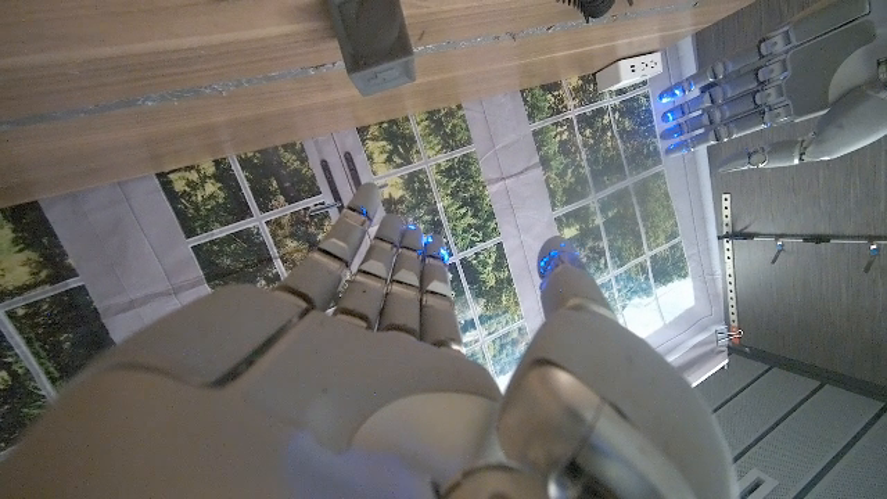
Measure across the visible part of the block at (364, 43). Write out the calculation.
Actual span: about 5.1 cm
Edges: (342, 50), (407, 32)
Span in the image = sqrt((407 - 342)^2 + (50 - 32)^2) = 67 px
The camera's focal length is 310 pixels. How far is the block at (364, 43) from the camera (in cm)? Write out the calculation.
Depth = focal length * actual span / span in the image = 310 * 5.1 / 67 = 23.6 cm
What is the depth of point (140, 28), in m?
0.205
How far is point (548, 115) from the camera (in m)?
0.721
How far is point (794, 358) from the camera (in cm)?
165.7
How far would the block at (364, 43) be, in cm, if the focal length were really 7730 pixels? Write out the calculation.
Depth = focal length * actual span / span in the image = 7730 * 5.1 / 67 = 588.4 cm
